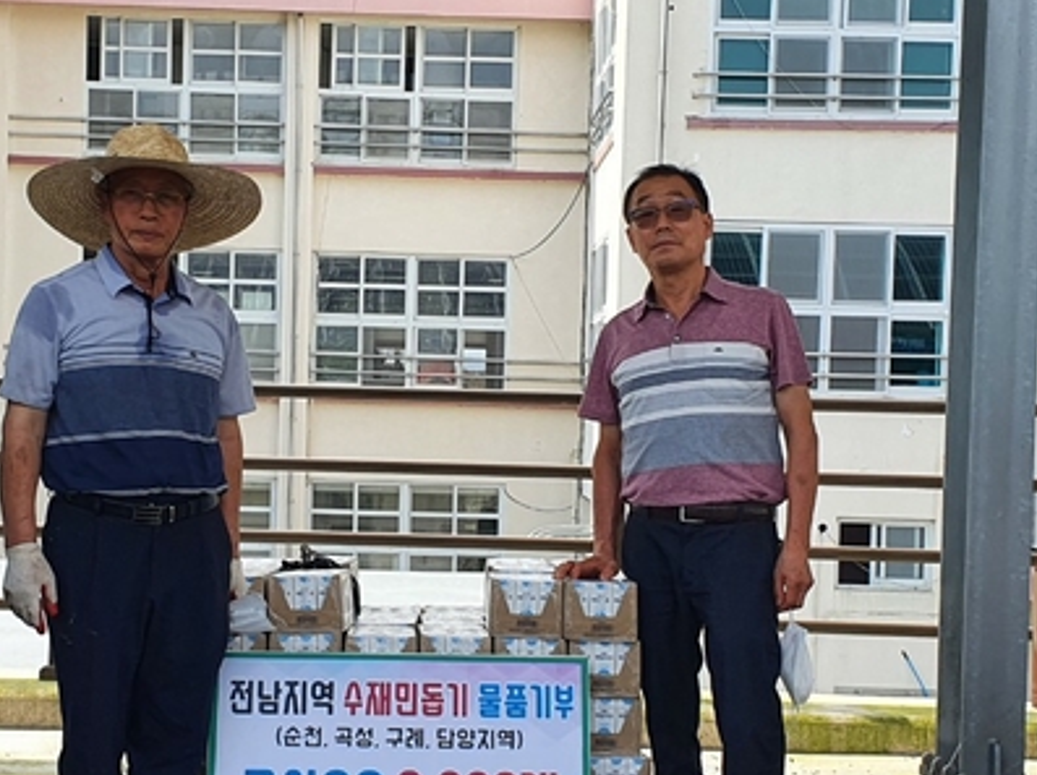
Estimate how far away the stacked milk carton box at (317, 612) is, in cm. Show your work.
Edge pixels: (264, 595), (358, 595)
Physical size ≈ 25.2 cm
Size in the image = 358 - 264 = 94 px
Focal length ≈ 1860 px
Depth = focal length × physical size / size in the image = 1860 × 25.2 / 94 = 498.6 cm
